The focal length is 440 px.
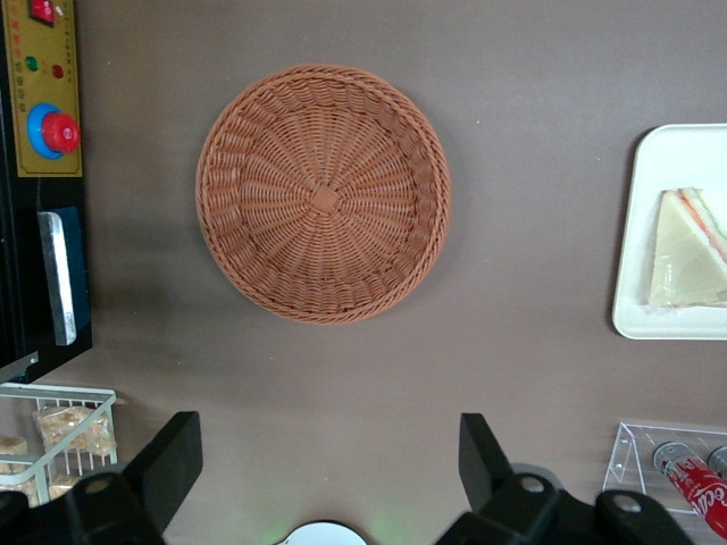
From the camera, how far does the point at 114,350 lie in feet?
2.061

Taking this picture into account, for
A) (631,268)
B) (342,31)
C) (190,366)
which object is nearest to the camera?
(342,31)

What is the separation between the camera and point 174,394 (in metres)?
0.643

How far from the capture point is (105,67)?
1.721 feet

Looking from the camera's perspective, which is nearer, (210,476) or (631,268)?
(631,268)

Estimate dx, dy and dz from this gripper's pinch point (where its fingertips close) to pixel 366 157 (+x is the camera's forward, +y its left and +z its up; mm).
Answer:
(358, -12, 196)

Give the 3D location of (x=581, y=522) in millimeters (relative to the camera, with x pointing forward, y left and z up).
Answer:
(98, -48, -55)

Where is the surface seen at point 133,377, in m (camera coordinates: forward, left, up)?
(0.639, 0.340, -0.144)

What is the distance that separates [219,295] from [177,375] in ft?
0.468

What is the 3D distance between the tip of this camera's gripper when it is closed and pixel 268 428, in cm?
53.1

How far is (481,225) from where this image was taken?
55.0 cm

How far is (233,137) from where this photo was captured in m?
0.505

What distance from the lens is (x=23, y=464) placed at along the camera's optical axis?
1.656 ft

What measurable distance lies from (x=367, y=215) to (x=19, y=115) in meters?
0.373

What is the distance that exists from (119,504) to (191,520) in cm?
73.2

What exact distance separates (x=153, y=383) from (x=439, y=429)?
1.377 ft

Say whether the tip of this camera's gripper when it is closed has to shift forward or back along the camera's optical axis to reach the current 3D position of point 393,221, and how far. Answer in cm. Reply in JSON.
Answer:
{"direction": "forward", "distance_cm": 37.8}

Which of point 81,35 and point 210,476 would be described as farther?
point 210,476

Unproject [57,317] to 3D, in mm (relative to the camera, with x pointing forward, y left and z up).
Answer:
(492, 348, -44)

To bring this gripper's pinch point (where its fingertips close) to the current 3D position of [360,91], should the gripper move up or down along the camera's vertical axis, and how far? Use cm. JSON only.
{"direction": "up", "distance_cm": 25.6}

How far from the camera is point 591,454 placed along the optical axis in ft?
2.065

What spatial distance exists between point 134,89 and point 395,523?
27.96 inches

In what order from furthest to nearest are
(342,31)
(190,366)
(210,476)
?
(210,476)
(190,366)
(342,31)

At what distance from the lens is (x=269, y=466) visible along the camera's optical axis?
2.190 feet

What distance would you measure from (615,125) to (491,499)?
53.7 cm

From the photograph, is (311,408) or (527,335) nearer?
(527,335)

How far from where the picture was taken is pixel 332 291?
1.835 feet
